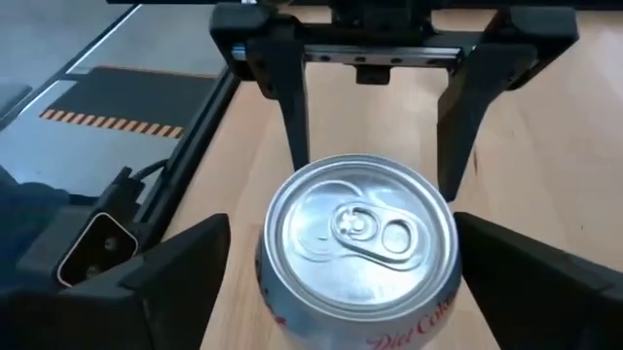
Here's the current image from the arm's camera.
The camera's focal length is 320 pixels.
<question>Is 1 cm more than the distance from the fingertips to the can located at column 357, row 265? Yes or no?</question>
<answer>No.</answer>
